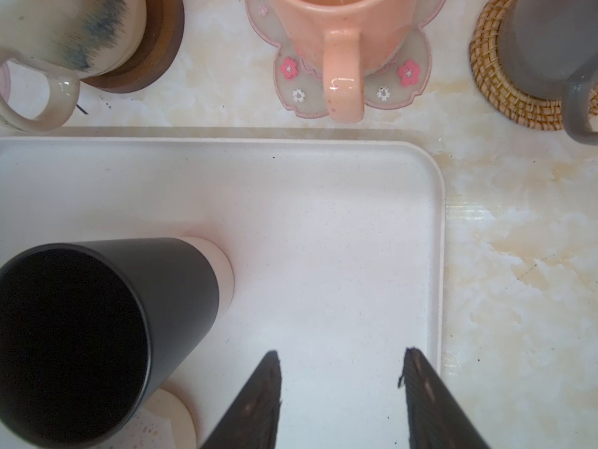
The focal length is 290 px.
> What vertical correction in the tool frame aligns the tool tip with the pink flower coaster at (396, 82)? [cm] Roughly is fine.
6 up
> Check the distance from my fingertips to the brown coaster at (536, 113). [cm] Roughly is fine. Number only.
21
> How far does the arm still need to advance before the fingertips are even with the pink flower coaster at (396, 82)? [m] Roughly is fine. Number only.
0.17
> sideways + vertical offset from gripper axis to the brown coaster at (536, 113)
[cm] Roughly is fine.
14 right, then 5 up
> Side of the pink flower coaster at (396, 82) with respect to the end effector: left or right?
right
